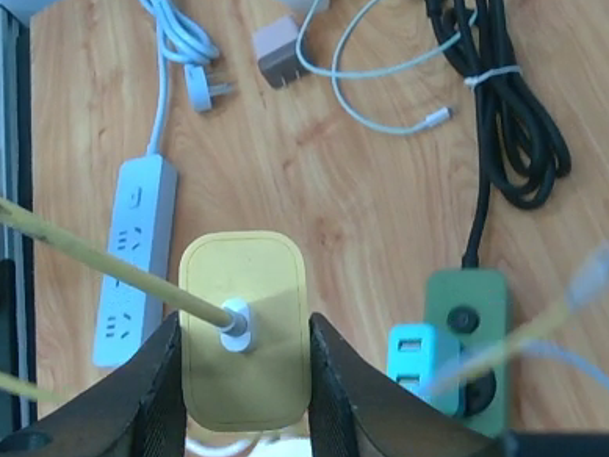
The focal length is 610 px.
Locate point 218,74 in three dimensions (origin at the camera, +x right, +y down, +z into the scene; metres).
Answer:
(-0.077, -0.136, 0.538)

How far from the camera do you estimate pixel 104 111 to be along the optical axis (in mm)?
579

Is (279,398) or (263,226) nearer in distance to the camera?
(279,398)

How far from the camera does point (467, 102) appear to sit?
0.43 metres

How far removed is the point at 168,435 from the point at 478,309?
0.28 metres

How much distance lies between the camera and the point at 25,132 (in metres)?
0.64

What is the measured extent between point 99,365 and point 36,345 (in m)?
0.10

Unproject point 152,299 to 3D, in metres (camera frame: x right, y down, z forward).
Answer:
(-0.115, 0.054, 0.449)

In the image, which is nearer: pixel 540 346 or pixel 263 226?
pixel 540 346

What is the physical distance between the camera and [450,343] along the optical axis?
322mm

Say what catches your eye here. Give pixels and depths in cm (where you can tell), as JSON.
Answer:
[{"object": "coiled black cord", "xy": [511, 111]}, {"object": "yellow socket block", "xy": [245, 268], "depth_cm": 12.3}, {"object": "white power strip", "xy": [135, 252]}, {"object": "green power strip", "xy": [450, 299], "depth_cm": 35.6}, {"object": "white plug", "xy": [235, 320], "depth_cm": 11.9}]

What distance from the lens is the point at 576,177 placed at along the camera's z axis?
0.39 m

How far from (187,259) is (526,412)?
0.28 meters

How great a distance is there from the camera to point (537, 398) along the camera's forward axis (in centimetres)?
34.6

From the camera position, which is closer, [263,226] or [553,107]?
[553,107]

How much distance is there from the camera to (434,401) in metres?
0.31

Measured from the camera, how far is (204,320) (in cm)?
11.5

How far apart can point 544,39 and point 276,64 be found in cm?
19.3
